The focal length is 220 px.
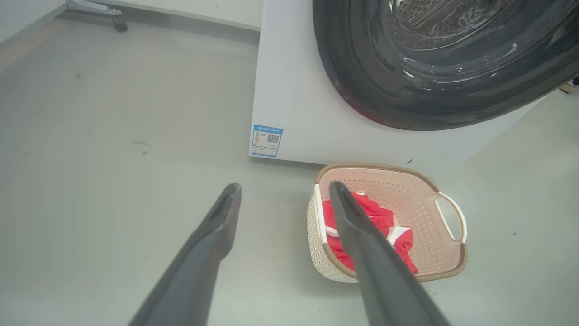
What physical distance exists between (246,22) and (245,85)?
0.321 meters

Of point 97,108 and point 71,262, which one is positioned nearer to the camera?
point 71,262

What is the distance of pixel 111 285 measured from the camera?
0.383 metres

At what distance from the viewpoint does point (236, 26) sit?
90.7cm

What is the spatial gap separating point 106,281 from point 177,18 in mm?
1027

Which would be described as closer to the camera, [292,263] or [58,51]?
[292,263]

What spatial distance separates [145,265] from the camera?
0.414 meters

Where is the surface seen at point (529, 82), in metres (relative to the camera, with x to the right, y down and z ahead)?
(0.376, -0.145, 0.324)

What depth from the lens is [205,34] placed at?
3.096 feet

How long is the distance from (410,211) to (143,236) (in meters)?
0.602

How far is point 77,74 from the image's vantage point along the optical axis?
66.3 cm

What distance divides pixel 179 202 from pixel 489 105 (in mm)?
632

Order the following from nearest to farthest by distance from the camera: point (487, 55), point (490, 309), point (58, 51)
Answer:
1. point (487, 55)
2. point (490, 309)
3. point (58, 51)

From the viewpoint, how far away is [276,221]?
519 mm

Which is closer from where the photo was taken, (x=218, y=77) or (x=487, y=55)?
(x=487, y=55)

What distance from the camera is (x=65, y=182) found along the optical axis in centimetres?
46.5

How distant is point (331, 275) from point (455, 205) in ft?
0.938

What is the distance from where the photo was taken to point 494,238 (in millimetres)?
628

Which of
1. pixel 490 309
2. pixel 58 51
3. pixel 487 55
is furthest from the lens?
pixel 58 51

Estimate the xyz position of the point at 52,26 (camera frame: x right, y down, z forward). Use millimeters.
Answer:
(-925, -576, 786)

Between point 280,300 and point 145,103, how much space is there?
2.148ft

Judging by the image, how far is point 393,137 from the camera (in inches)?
20.66

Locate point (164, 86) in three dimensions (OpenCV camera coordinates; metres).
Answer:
(-0.408, -0.287, 0.708)
